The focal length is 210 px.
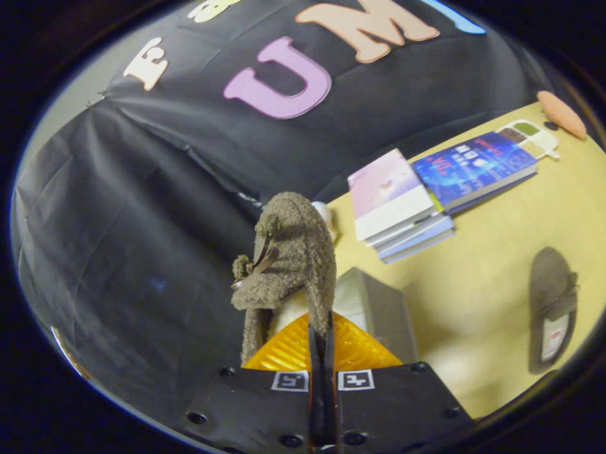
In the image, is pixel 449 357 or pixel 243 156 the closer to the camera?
pixel 449 357

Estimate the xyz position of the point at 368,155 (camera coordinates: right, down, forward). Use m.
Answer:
(0.234, -0.304, 0.697)

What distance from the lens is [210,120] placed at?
2.075ft

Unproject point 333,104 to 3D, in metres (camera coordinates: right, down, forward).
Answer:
(0.084, -0.451, 0.558)

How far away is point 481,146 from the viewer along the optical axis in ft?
1.040

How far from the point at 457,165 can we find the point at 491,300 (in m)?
0.315

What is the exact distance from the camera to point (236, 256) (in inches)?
29.38

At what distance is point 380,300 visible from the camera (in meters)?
0.240

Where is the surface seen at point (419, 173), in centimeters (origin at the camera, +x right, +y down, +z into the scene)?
(25.3, -13.9, 39.8)

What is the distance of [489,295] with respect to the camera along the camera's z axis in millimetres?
217

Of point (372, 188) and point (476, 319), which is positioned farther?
point (372, 188)

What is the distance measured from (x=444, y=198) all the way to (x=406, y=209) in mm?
80

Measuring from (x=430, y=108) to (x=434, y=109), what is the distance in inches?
0.47

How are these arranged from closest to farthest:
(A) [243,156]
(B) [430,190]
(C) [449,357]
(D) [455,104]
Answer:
(C) [449,357] → (B) [430,190] → (D) [455,104] → (A) [243,156]

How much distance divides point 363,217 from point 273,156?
492mm

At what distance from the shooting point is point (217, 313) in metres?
0.610

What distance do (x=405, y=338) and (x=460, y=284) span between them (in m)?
0.144

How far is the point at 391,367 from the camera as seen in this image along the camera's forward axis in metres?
0.060

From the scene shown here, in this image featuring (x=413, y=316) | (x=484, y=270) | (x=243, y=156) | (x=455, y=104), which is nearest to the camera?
(x=484, y=270)

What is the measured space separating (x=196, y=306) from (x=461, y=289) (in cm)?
71.3

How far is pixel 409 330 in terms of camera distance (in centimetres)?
27.3

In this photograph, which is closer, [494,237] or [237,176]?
[494,237]

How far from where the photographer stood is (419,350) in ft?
0.830
